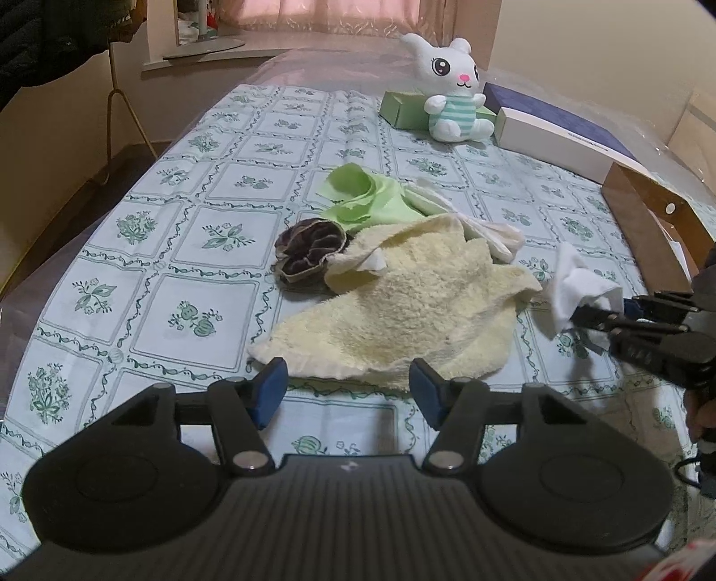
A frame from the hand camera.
**When you look at this picture and think about how far things are from the camera, which would you say is nearer, the spot at (x=232, y=186) or the spot at (x=613, y=289)?**
the spot at (x=613, y=289)

**I want to know how far the spot at (x=599, y=263) is from the camera.**
about 31.3 centimeters

**I'm trying to figure out if the spot at (x=193, y=87) or the spot at (x=513, y=476) is closer to the camera. Which?**
the spot at (x=513, y=476)

**Please compare the spot at (x=522, y=70) and the spot at (x=76, y=148) and say which is nearer to the camera.**
the spot at (x=76, y=148)

**distance the spot at (x=193, y=87) and the spot at (x=513, y=476)**
about 157.0 centimeters

